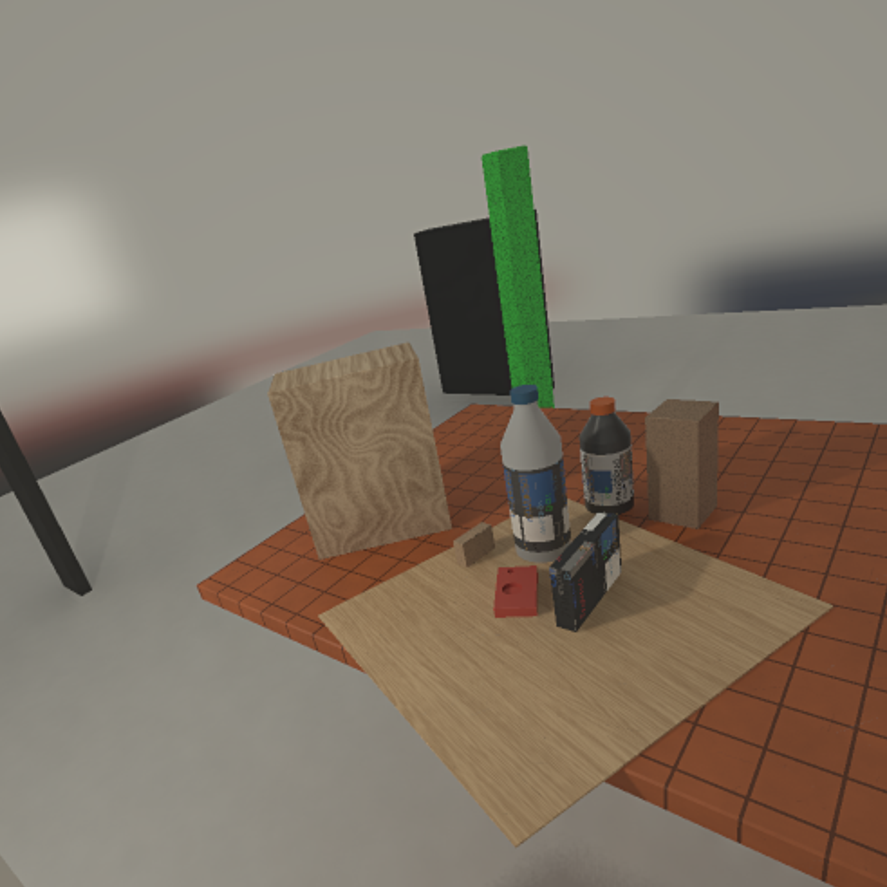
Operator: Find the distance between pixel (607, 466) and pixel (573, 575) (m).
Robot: 0.232 m
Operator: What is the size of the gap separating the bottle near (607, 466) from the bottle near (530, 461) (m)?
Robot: 0.065 m
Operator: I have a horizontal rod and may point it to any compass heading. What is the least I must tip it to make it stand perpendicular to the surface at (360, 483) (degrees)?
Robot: 0°
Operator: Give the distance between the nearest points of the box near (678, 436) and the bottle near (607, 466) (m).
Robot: 0.029 m
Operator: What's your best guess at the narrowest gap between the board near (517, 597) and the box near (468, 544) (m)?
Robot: 0.045 m
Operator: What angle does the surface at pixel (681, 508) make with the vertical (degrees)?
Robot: 0°
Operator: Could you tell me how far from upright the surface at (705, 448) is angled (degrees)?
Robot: 0°
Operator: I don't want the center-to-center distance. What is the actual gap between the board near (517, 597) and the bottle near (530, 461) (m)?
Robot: 0.023 m
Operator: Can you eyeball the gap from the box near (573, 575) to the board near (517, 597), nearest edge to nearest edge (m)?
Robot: 0.026 m
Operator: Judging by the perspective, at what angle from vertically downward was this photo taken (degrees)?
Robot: 68°
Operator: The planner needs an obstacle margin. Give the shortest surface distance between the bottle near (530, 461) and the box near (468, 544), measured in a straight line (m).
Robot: 0.026 m
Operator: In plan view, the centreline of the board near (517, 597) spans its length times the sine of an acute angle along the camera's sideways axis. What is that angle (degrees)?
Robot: 12°
